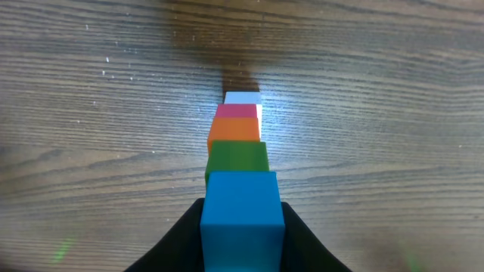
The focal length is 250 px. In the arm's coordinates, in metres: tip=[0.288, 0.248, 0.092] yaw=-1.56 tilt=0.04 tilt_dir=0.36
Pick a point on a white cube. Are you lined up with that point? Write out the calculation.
White cube: pixel (242, 97)
Going straight down, the gripper lands at: (241, 214)
Error right in the image ≈ -0.003 m
Error up in the image ≈ 0.018 m
Image right, in the arm's axes = (cos(yaw), sin(yaw)) = (cos(-1.56), sin(-1.56)) = (0.011, -1.000)
Image up, in the arm's axes = (-sin(yaw), cos(yaw)) = (1.000, 0.011)
Move = error right × image right + error up × image up = -0.003 × (0.011, -1.000) + 0.018 × (1.000, 0.011) = (0.018, 0.003) m
Goal = tip + move = (0.288, 0.248) + (0.018, 0.003) = (0.306, 0.251) m
Length of the move = √(0.018² + 0.003²) = 0.018 m
Lined up (within 0.02 m)? 0.018 < 0.02, so yes
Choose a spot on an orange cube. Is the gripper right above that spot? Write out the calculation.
Orange cube: pixel (236, 130)
Going straight down, the gripper lands at: (241, 214)
Error right in the image ≈ -0.004 m
Error up in the image ≈ 0.020 m
Image right, in the arm's axes = (cos(yaw), sin(yaw)) = (cos(-1.56), sin(-1.56)) = (0.011, -1.000)
Image up, in the arm's axes = (-sin(yaw), cos(yaw)) = (1.000, 0.011)
Move = error right × image right + error up × image up = -0.004 × (0.011, -1.000) + 0.020 × (1.000, 0.011) = (0.020, 0.004) m
Goal = tip + move = (0.288, 0.248) + (0.020, 0.004) = (0.308, 0.252) m
Length of the move = √(0.020² + 0.004²) = 0.02040 m
Lined up (within 0.02 m)? 0.02040 ≥ 0.02, so no
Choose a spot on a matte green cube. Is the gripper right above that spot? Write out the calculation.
Matte green cube: pixel (237, 157)
Going straight down, the gripper lands at: (241, 214)
Error right in the image ≈ -0.002 m
Error up in the image ≈ 0.017 m
Image right, in the arm's axes = (cos(yaw), sin(yaw)) = (cos(-1.56), sin(-1.56)) = (0.011, -1.000)
Image up, in the arm's axes = (-sin(yaw), cos(yaw)) = (1.000, 0.011)
Move = error right × image right + error up × image up = -0.002 × (0.011, -1.000) + 0.017 × (1.000, 0.011) = (0.017, 0.002) m
Goal = tip + move = (0.288, 0.248) + (0.017, 0.002) = (0.305, 0.250) m
Length of the move = √(0.017² + 0.002²) = 0.017 m
Lined up (within 0.02 m)? 0.017 < 0.02, so yes
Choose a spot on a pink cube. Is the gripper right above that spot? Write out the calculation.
Pink cube: pixel (236, 111)
Going straight down, the gripper lands at: (241, 214)
Error right in the image ≈ -0.005 m
Error up in the image ≈ 0.022 m
Image right, in the arm's axes = (cos(yaw), sin(yaw)) = (cos(-1.56), sin(-1.56)) = (0.011, -1.000)
Image up, in the arm's axes = (-sin(yaw), cos(yaw)) = (1.000, 0.011)
Move = error right × image right + error up × image up = -0.005 × (0.011, -1.000) + 0.022 × (1.000, 0.011) = (0.022, 0.005) m
Goal = tip + move = (0.288, 0.248) + (0.022, 0.005) = (0.310, 0.253) m
Length of the move = √(0.022² + 0.005²) = 0.023 m
Lined up (within 0.02 m)? 0.023 ≥ 0.02, so no
